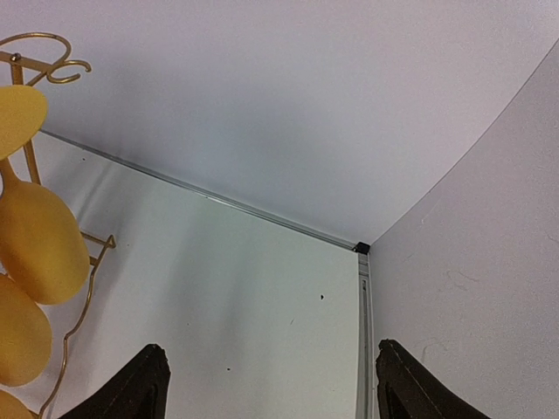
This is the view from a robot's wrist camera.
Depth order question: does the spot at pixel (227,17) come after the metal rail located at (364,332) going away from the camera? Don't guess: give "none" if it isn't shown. nope
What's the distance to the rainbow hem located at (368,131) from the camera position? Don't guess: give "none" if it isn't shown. none
